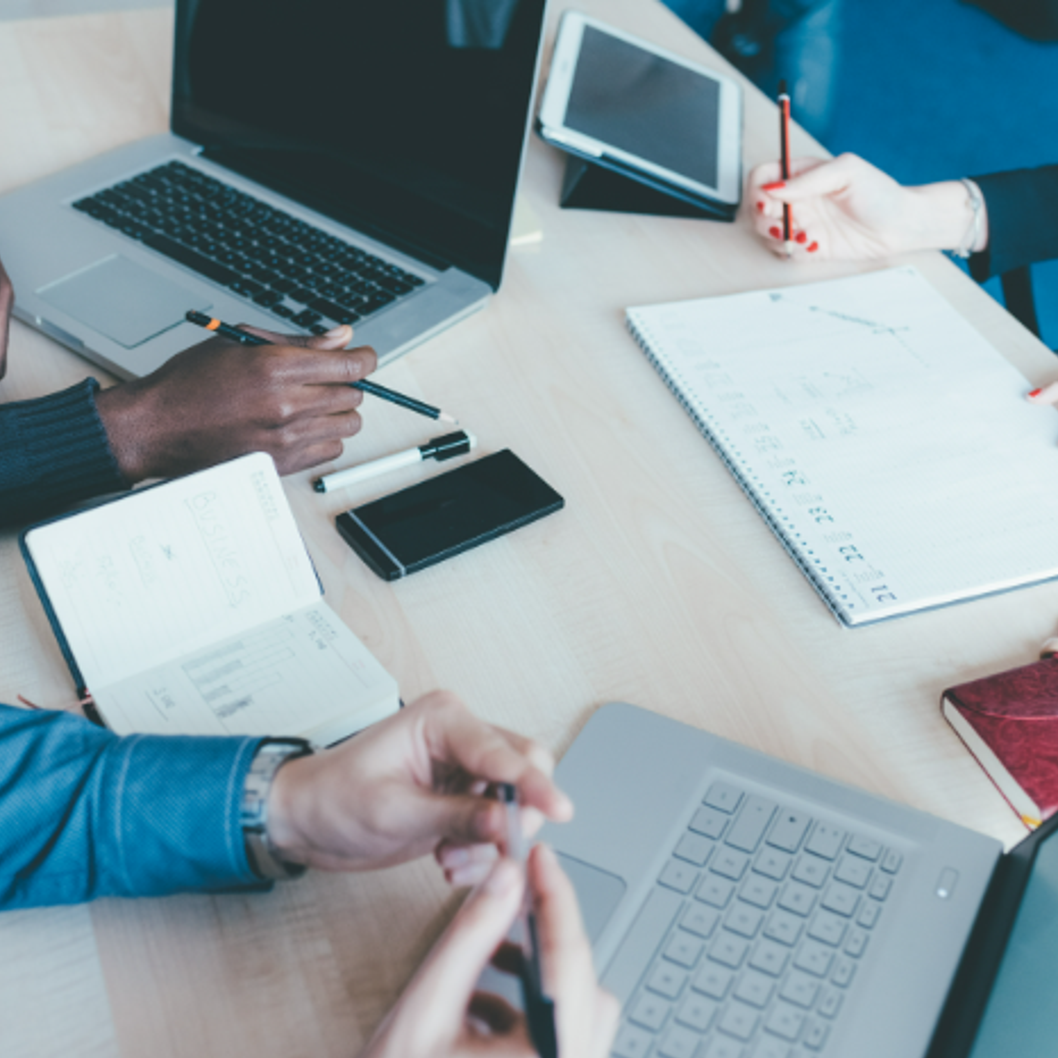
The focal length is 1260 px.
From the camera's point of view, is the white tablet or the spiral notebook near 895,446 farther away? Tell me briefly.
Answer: I'd go with the white tablet.
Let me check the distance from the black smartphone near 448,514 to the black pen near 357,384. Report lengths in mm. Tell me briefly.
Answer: Somewhere around 97 mm.
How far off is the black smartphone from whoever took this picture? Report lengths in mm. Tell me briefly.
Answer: 726 mm, roughly.
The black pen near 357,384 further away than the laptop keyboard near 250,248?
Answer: no
